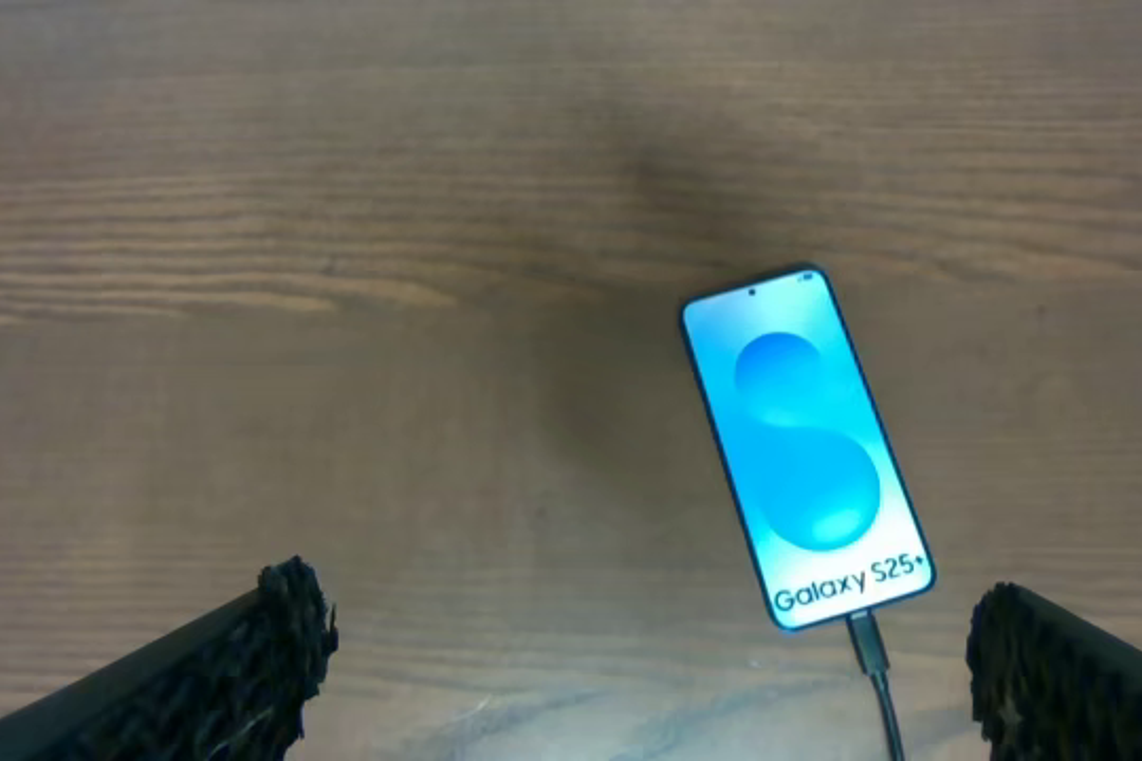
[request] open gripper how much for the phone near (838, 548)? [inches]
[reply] Somewhere near 2.9 in.
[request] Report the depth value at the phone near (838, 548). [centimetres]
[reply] It's about 30.1 cm away.
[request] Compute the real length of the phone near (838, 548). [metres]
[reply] Approximately 0.157 m.
